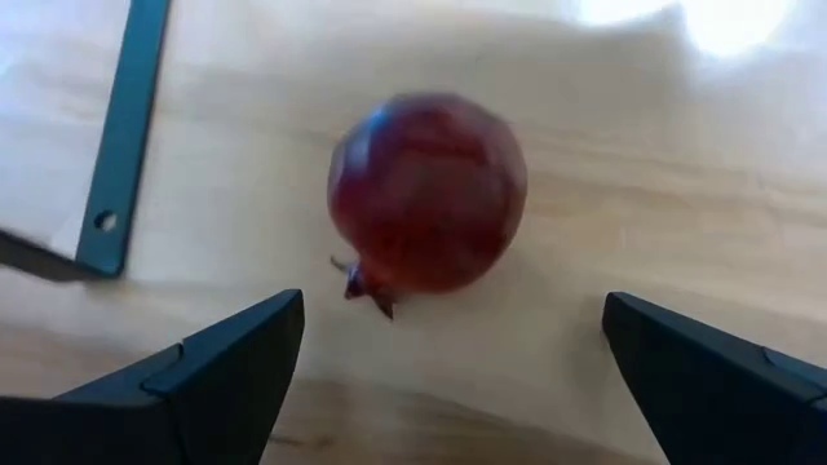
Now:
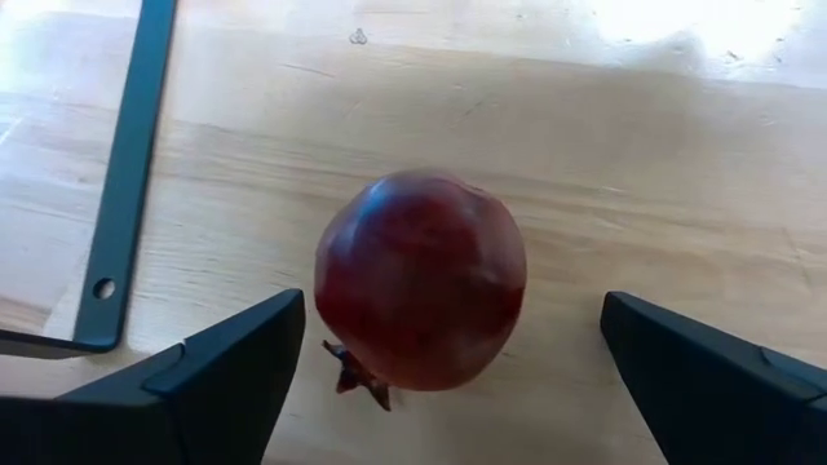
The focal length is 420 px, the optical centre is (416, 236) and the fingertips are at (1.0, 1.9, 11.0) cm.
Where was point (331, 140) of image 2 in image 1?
[337, 83]
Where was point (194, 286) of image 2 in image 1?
[200, 217]
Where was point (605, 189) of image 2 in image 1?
[595, 134]
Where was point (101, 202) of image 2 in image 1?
[102, 137]
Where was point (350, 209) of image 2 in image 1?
[361, 126]
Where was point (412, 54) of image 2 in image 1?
[419, 11]
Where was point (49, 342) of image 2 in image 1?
[52, 258]
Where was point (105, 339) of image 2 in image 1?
[108, 266]
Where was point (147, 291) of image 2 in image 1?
[151, 222]
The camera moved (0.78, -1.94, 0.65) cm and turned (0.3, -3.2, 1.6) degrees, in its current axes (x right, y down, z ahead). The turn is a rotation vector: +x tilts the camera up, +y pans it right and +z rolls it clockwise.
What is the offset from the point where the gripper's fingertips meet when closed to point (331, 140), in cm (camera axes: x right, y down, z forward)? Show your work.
Same point in image 1: (337, 83)
Lens distortion: small
With the camera's turn undone = (337, 83) rotated by (-0.3, 3.2, -1.6) degrees = (357, 89)
Shift in y = 89 - 140 = -51 px
Pixels from centre = 89 - 236 = -147 px
Depth = (focal length × move down - pixels from centre × move ahead) / shift = (420 × (-1.94) - (-147) × 0.65) / (-51) = (-814.8 - (-95.55)) / (-51) = -719.25 / (-51) = 14.1 cm
Right of the camera = (x - centre x) × depth / focal length = (331 - 416) × 14.1 / 420 = -2.9 cm
Down from the camera = (y - centre y) × depth / focal length = (140 - 236) × 14.1 / 420 = -3.2 cm
From the fingertips = (right, down, depth) - fingertips = (-2.9, -3.2, 14.1) - (1.0, 1.9, 11.0) = (-3.9, -5.1, 3.1) cm
Between the fingers? no
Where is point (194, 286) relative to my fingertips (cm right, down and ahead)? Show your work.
Same point in image 1: (200, 217)
Lens distortion: small
With the camera's turn undone = (200, 217) rotated by (-0.3, 3.2, -1.6) degrees = (228, 225)
Shift in y = 225 - 286 = -61 px
Pixels from centre = 225 - 236 = -11 px
Depth = (focal length × move down - pixels from centre × move ahead) / shift = (420 × (-1.94) - (-11) × 0.65) / (-61) = (-814.8 - (-7.15)) / (-61) = -807.65 / (-61) = 13.2 cm
Right of the camera = (x - centre x) × depth / focal length = (194 - 416) × 13.2 / 420 = -7.0 cm
Down from the camera = (y - centre y) × depth / focal length = (286 - 236) × 13.2 / 420 = 1.6 cm
From the fingertips = (right, down, depth) - fingertips = (-7.0, 1.6, 13.2) - (1.0, 1.9, 11.0) = (-8.0, -0.3, 2.2) cm
Between the fingers? no
